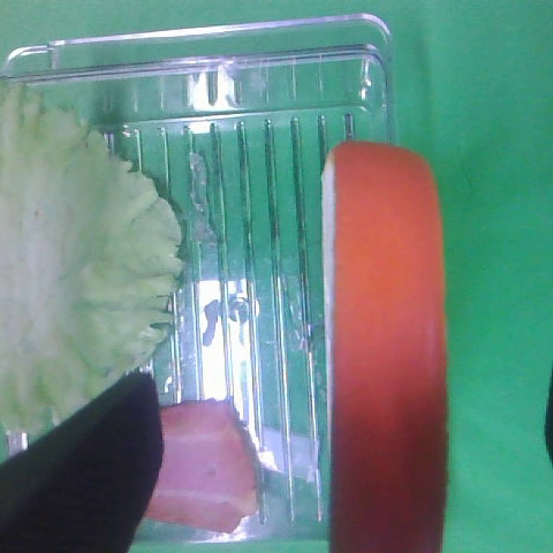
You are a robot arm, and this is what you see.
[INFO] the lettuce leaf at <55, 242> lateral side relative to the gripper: Left.
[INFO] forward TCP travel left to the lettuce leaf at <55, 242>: 3.7 in.
